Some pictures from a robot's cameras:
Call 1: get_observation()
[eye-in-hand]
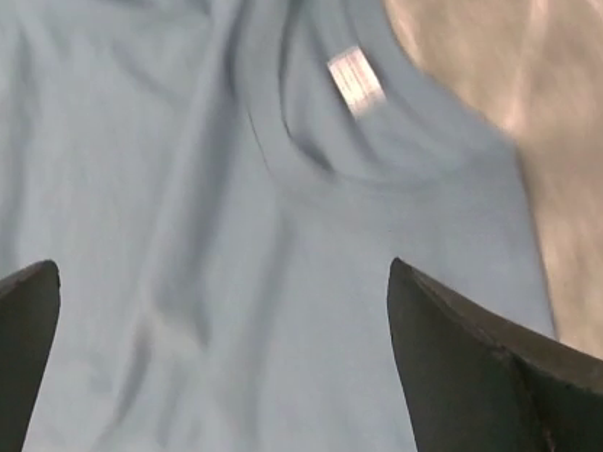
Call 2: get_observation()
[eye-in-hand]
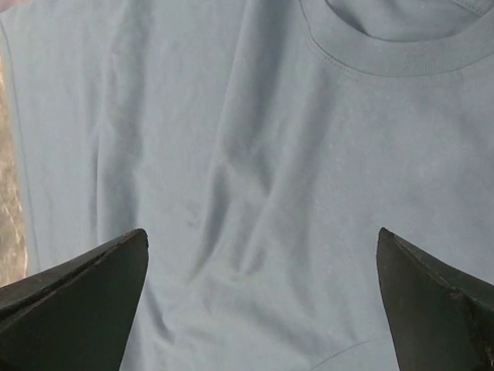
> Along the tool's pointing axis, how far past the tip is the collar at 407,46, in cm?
15.3 centimetres.
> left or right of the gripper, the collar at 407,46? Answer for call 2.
Right.
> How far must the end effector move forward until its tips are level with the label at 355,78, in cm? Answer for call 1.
17.9 centimetres.
